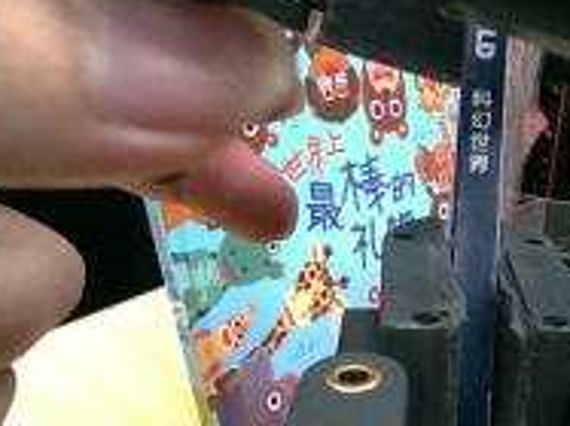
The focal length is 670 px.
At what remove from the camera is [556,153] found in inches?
77.44

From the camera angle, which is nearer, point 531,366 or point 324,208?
point 531,366

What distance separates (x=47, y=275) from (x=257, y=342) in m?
0.237

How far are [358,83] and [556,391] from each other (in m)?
0.322

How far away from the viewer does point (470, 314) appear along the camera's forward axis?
0.102 metres

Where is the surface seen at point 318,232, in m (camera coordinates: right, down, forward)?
(0.020, 0.011, 0.367)

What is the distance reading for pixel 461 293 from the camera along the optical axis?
3.84 inches

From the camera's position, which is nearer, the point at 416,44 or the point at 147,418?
the point at 416,44

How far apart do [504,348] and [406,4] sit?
0.245 ft

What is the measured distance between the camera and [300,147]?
14.14 inches

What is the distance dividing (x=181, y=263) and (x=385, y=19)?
0.644 ft

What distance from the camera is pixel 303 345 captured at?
1.171ft

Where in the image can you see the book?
[480,120]

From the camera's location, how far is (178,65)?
0.067 meters

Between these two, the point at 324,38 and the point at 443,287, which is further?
the point at 324,38

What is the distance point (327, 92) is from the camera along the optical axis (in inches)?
14.72

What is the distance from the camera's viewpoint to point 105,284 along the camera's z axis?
1.329m

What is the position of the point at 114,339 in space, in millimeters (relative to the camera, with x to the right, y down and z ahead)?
(-130, 100, 544)
